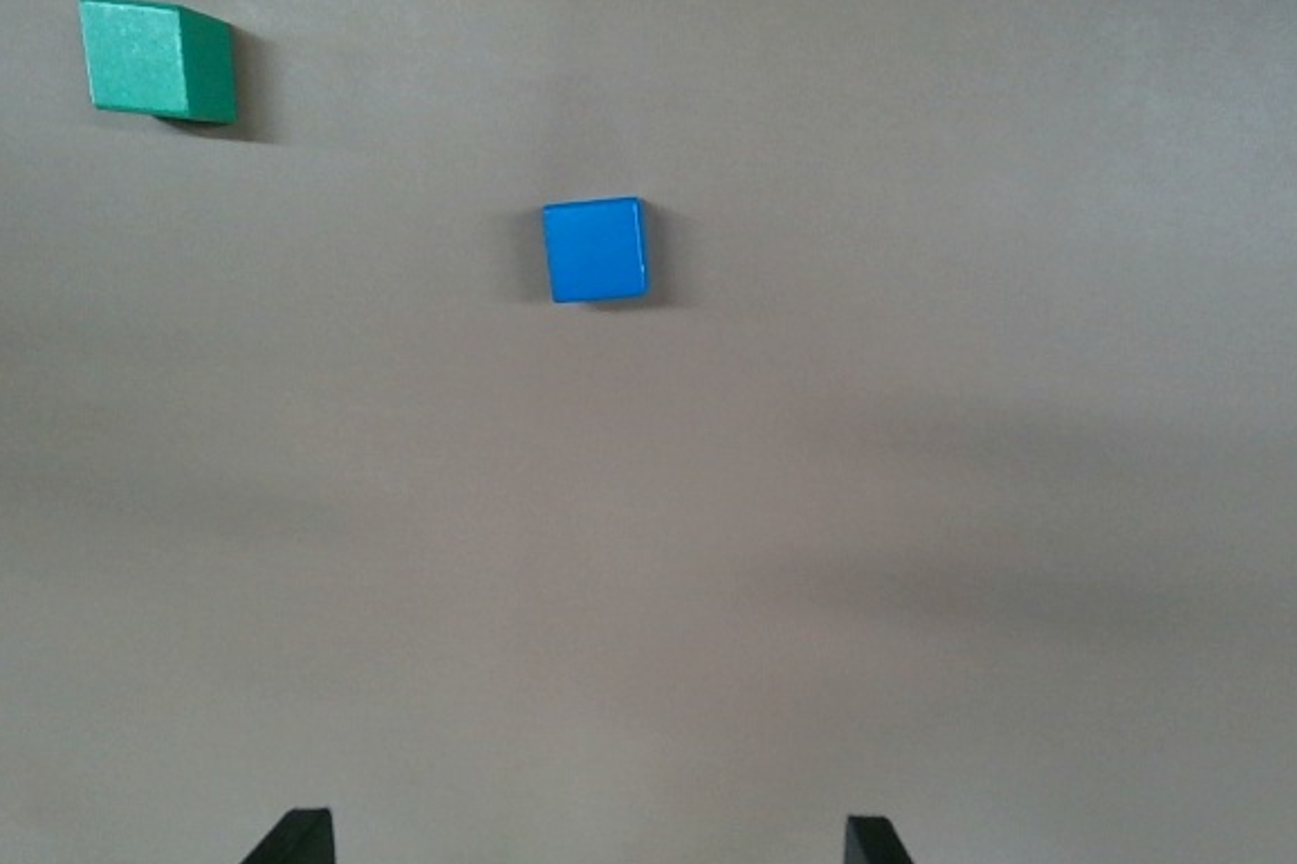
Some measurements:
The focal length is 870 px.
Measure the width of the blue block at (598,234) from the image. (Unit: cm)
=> 5.0 cm.
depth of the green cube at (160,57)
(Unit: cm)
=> 41.8 cm.
